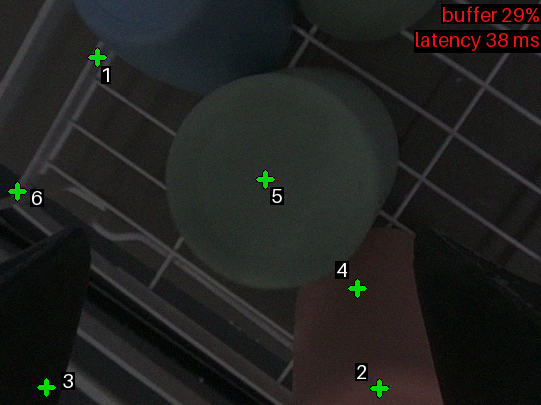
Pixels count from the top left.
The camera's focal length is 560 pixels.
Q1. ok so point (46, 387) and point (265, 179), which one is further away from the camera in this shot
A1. point (265, 179)

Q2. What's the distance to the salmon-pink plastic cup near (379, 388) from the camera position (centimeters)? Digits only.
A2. 15.6

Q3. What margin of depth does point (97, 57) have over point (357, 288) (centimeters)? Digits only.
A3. 7.7

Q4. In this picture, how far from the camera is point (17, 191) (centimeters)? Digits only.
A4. 29.7

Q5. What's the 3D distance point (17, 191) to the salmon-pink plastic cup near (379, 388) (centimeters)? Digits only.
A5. 22.4

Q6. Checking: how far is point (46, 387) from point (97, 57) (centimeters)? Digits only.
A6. 21.4

